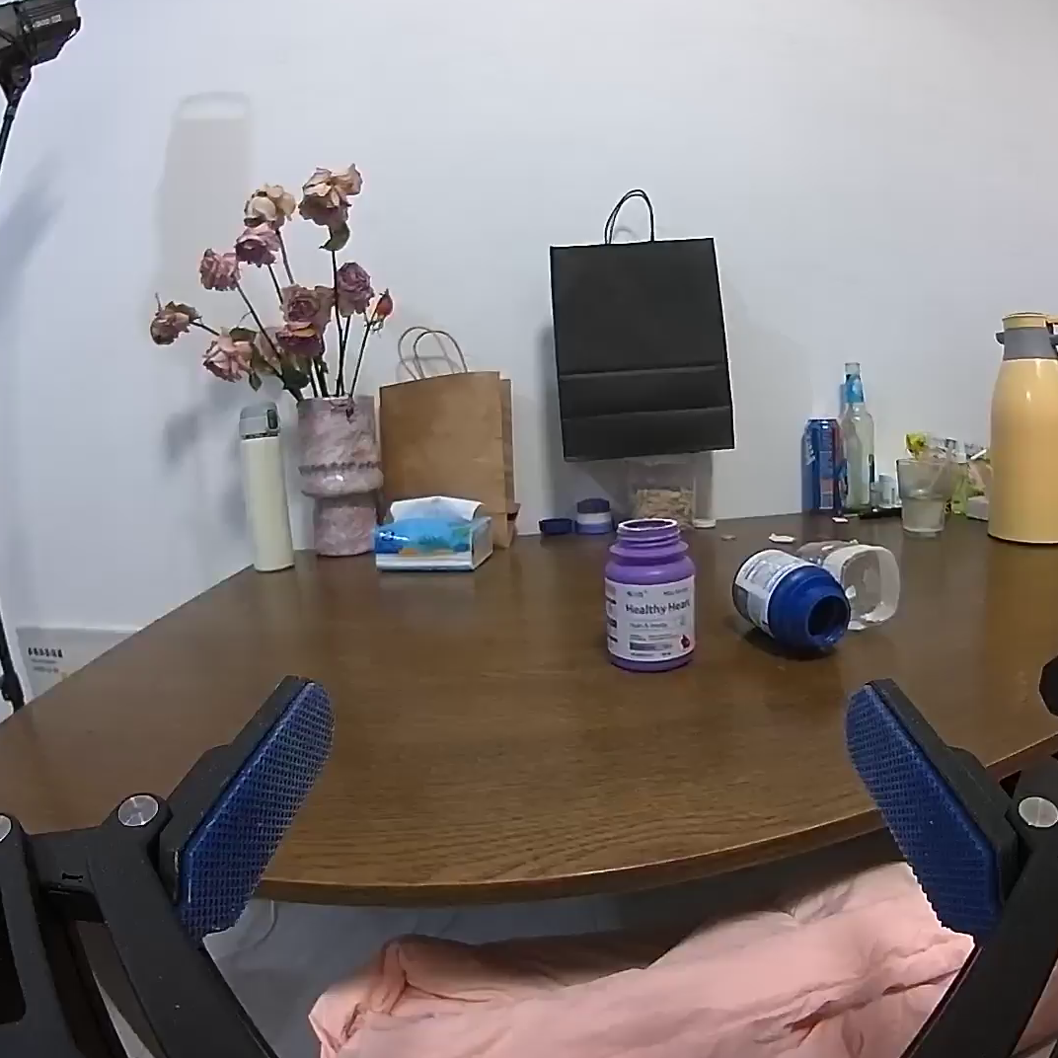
Q: For the quickest grab of the flower vase, should the gripper parked at the right or left edge of the picture be used?
A: Left
Q: If the purple bottle seen at (648, 586) were exchanged with the flower vase, would the purple bottle seen at (648, 586) have to travel rightward in the camera's view?
A: No
Q: Suppose the lens faces south horizontally: is the white flask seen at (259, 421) more to the west or east of the image centre?
A: East
Q: From the camera's view, does putting your hand on the left side of the white flask and pushing move the white flask toward the purple bottle seen at (648, 586)?
A: Yes
Q: Would a line sliding down from the top of the photo reach the purple bottle seen at (648, 586) before the white flask?
A: No
Q: If the photo were a map with north at the top, would the purple bottle seen at (648, 586) be north of the white flask?
A: No
